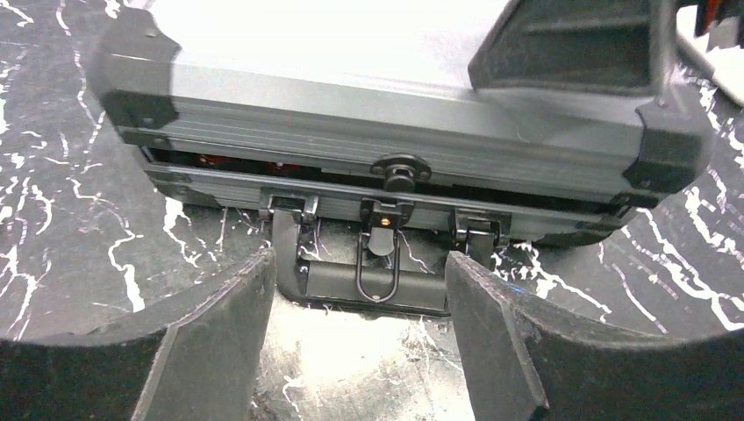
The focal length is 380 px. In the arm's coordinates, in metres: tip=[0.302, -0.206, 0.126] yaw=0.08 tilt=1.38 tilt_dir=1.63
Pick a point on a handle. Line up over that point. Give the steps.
Handle: pixel (368, 282)
Spot straight below the gripper: (345, 322)
Gap right in the image ≈ 0.013 m
Gap up in the image ≈ 0.020 m
Image right, in the arm's axes = (cos(yaw), sin(yaw)) = (cos(0.08), sin(0.08)) = (0.997, 0.080)
Image up, in the arm's axes = (-sin(yaw), cos(yaw)) = (-0.080, 0.997)
Move = gap right × image right + gap up × image up = 0.013 × (0.997, 0.080) + 0.020 × (-0.080, 0.997) = (0.011, 0.021) m
Goal = tip + move = (0.302, -0.206) + (0.011, 0.021) = (0.313, -0.185) m
Distance to move = √(0.011² + 0.021²) = 0.024 m
Lined up already (within 0.02 m)? 0.024 ≥ 0.02, so no
